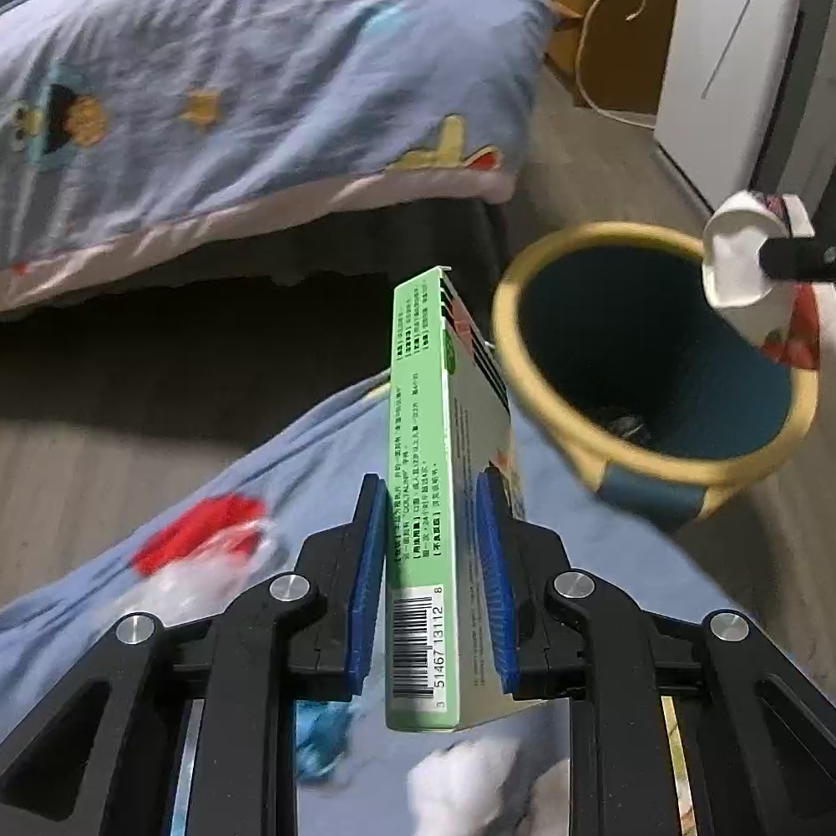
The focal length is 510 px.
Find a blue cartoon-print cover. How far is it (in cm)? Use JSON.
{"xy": [285, 480], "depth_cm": 29.8}
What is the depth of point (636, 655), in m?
0.060
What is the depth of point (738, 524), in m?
0.511
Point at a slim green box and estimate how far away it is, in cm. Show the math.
Position in the image: (427, 480)
Edge pixels: (389, 499), (512, 499)
Size in the image = 512 - 389 = 123 px
True size ≈ 2.8 cm
Depth = focal length × true size / size in the image = 510 × 2.8 / 123 = 11.6 cm
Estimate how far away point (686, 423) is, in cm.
50.7
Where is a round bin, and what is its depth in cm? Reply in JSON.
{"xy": [652, 380], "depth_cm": 51.6}
